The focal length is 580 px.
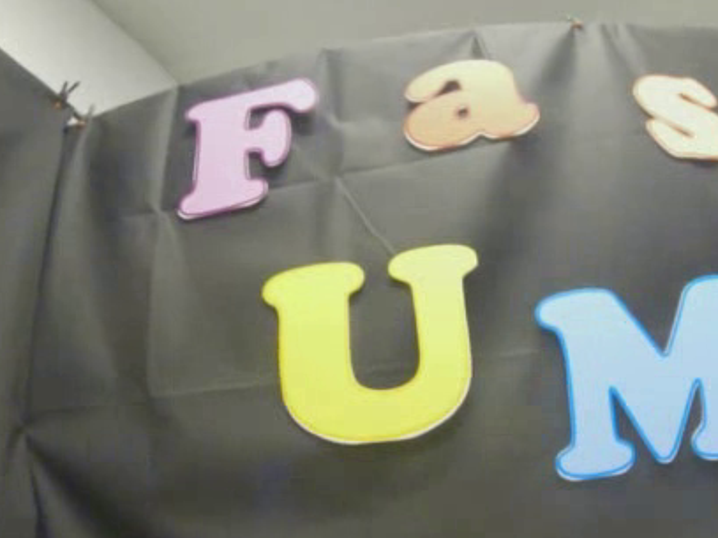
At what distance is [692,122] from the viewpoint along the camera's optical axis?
96.0 cm

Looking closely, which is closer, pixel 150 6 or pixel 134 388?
pixel 134 388

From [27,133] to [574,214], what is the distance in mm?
1264

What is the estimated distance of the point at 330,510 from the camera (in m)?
0.77

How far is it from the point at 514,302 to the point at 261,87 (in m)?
0.84

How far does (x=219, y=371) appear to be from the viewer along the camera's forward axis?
0.91 metres

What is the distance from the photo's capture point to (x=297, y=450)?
818 mm

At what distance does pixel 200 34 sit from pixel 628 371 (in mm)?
2998

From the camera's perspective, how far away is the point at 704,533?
628mm

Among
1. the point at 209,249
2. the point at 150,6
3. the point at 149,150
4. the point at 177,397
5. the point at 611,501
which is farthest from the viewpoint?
the point at 150,6

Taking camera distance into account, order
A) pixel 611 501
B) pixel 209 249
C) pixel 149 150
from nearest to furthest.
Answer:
pixel 611 501 < pixel 209 249 < pixel 149 150

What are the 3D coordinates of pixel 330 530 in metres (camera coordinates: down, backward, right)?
(0.441, -0.761, -0.045)

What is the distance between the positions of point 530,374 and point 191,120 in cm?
98.1

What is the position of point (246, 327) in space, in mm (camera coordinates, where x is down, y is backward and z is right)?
(107, -937, -191)

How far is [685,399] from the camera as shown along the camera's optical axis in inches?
28.59

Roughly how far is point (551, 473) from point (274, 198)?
73.8cm

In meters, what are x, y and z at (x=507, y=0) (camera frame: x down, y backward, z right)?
(-1.680, -2.640, 0.742)

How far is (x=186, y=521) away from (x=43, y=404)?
40.0cm

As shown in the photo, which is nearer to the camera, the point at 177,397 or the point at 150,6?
the point at 177,397

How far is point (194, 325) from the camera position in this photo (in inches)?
37.83

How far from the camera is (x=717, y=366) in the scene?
0.73 m

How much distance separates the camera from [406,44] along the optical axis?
1260mm

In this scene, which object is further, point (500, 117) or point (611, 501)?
point (500, 117)
